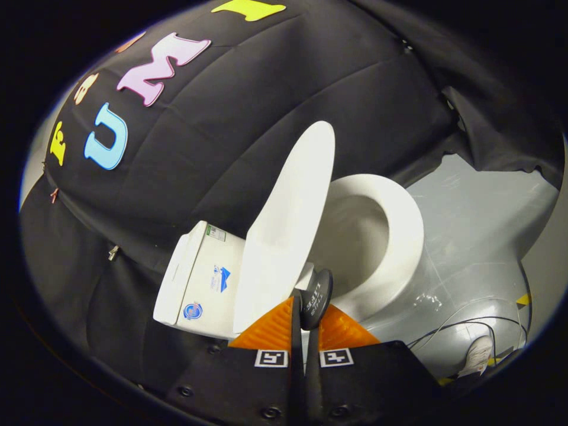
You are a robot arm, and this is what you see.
the small dark round knob at (316, 297) depth estimate:
11.3 cm.
nearest to cam (pixel (426, 163)|the boxy white tank at (199, 284)):
The boxy white tank at (199, 284).
estimated 3D distance, pixel (323, 111) to pixel (251, 180):
38.5 cm.
